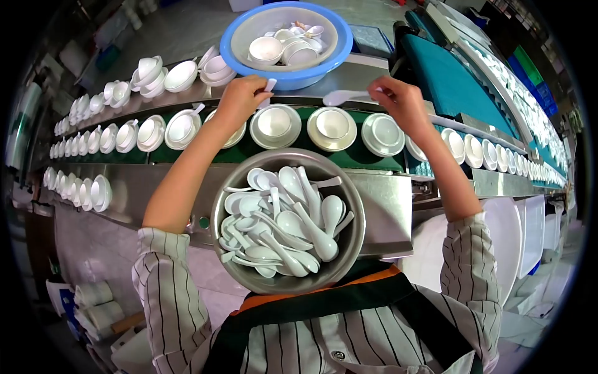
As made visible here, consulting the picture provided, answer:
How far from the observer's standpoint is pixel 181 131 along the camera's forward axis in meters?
0.417

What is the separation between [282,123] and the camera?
18.22 inches

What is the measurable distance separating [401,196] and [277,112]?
0.361 m

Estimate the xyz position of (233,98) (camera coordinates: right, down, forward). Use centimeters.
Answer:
(-9.7, -11.8, 26.2)

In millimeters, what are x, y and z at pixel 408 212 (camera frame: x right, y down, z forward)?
(262, 83, 393)

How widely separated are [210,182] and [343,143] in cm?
37.8

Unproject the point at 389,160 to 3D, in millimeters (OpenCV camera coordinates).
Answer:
(243, -43, 463)

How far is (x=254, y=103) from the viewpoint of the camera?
0.961 feet

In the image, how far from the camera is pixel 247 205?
323 millimetres

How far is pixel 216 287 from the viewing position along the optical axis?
117.7 centimetres

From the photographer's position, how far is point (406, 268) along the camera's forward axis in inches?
37.75

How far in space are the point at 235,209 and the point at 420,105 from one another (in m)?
0.349

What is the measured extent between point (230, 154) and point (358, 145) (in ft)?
1.239

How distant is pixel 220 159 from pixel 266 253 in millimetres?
289

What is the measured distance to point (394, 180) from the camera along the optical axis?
41.1 centimetres

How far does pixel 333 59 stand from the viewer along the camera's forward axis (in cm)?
36.8

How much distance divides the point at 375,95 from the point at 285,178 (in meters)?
0.212

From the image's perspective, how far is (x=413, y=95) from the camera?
22.4 centimetres
